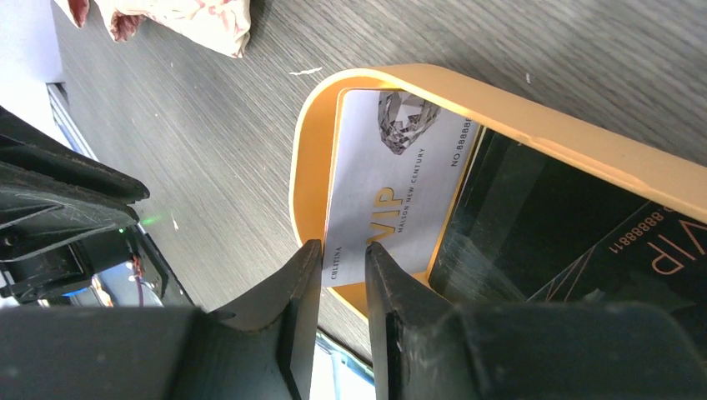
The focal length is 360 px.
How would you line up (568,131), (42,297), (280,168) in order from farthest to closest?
1. (42,297)
2. (280,168)
3. (568,131)

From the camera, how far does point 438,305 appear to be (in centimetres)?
8.1

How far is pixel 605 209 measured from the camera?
115mm

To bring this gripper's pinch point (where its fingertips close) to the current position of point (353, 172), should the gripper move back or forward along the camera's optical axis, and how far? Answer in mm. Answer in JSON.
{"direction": "back", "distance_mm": 29}

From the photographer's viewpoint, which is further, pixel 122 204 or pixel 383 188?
pixel 122 204

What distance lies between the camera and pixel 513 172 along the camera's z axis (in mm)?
134

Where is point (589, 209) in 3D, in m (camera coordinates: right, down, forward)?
(0.080, 0.002, 0.119)

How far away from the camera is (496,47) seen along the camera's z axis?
4.92 inches

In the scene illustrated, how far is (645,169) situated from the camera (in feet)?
0.267

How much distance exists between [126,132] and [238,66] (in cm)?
27.0

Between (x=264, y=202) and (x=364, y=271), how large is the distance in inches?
5.53

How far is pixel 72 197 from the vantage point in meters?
0.182

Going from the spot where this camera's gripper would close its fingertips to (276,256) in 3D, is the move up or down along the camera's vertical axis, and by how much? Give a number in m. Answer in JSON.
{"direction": "down", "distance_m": 0.022}

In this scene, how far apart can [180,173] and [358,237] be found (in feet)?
0.900

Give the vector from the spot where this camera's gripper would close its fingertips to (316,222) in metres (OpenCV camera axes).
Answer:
(-0.012, -0.010, 0.020)

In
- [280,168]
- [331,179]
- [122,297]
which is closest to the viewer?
[331,179]

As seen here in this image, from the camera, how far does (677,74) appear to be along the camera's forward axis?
0.319ft

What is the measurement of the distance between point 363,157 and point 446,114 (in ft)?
0.111

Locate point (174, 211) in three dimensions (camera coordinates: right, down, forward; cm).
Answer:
(-19.2, 0.7, 39.5)

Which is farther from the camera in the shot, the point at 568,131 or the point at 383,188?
the point at 383,188

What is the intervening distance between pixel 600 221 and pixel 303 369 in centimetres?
10.4

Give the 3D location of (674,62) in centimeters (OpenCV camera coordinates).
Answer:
(8.8, -3.9, 9.7)

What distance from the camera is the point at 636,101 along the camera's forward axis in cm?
10.5

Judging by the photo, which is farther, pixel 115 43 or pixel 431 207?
pixel 115 43

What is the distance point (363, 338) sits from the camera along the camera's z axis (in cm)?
23.7

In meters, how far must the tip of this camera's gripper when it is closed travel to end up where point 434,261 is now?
0.052

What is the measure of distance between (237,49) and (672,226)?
8.05 inches
